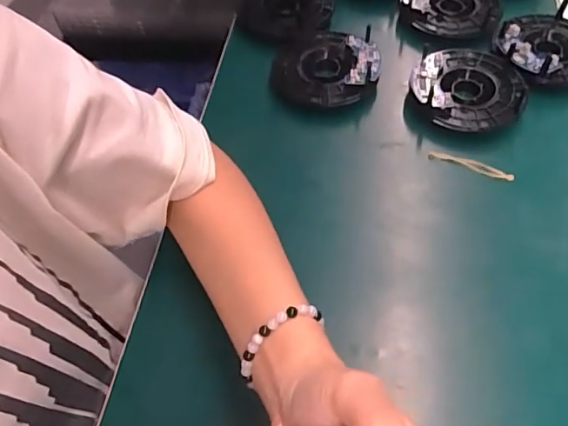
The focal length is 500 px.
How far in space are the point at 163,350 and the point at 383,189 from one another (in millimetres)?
212

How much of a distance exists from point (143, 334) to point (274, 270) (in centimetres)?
13.7

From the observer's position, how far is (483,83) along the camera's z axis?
46.1 centimetres

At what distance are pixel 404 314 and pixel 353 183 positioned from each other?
117mm

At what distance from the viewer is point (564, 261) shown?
368 mm

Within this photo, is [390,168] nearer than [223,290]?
No

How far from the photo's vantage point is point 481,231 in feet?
1.259

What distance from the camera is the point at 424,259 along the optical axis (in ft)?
1.219

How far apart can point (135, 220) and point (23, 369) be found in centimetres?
12.7

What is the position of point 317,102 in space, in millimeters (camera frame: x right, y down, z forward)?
(31, -101, 455)

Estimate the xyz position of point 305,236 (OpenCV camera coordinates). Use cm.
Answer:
(1.6, 1.8, 37.6)

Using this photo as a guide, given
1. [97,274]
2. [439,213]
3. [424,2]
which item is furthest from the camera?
[424,2]

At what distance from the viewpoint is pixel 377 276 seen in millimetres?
364

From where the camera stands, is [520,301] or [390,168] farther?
[390,168]

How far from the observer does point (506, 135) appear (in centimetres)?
43.2

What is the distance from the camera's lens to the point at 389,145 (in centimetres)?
44.0

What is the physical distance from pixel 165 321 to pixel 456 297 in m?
0.209

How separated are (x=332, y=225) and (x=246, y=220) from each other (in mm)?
96

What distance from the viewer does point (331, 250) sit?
0.372m

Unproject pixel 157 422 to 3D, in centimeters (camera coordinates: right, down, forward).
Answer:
(-8.6, 14.4, 34.5)

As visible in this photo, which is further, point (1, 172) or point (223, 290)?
point (223, 290)

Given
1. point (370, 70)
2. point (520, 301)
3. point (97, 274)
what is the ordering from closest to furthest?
point (97, 274) < point (520, 301) < point (370, 70)

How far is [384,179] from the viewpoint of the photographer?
42.0 cm
